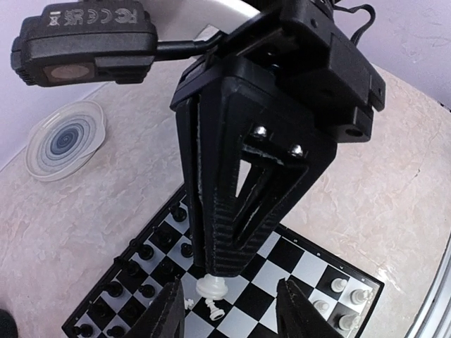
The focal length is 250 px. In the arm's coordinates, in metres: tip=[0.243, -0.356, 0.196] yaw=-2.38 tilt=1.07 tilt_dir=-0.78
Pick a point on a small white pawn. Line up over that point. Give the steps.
Small white pawn: at (216, 313)
Spot straight below the gripper: (239, 310)
Gap right in the picture ≈ -0.023 m
Gap up in the picture ≈ -0.003 m
Picture right, in the arm's axes = (cos(yaw), sin(yaw)) = (cos(-2.38), sin(-2.38)) = (-0.724, -0.690)
Picture up, in the arm's axes = (-sin(yaw), cos(yaw)) = (0.690, -0.724)
Move = gap right × picture right + gap up × picture up = -0.023 × (-0.724, -0.690) + (-0.003) × (0.690, -0.724) = (0.015, 0.018) m
New position = tip + move = (0.243, -0.356) + (0.015, 0.018) = (0.258, -0.338) m
Length of the move = √(0.015² + 0.018²) = 0.023 m
Lined up before moving (within 0.02 m)? 0.023 ≥ 0.02, so no
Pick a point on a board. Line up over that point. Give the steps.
Board: at (289, 256)
Spot straight below the gripper: (239, 310)
Gap right in the picture ≈ 0.058 m
Gap up in the picture ≈ 0.057 m
Picture right, in the arm's axes = (cos(yaw), sin(yaw)) = (cos(-2.38), sin(-2.38)) = (-0.724, -0.690)
Picture up, in the arm's axes = (-sin(yaw), cos(yaw)) = (0.690, -0.724)
Move = gap right × picture right + gap up × picture up = 0.058 × (-0.724, -0.690) + 0.057 × (0.690, -0.724) = (-0.003, -0.081) m
New position = tip + move = (0.243, -0.356) + (-0.003, -0.081) = (0.240, -0.437) m
Length of the move = √((-0.003)² + (-0.081)²) = 0.081 m
Lined up before moving (within 0.02 m)? 0.081 ≥ 0.02, so no
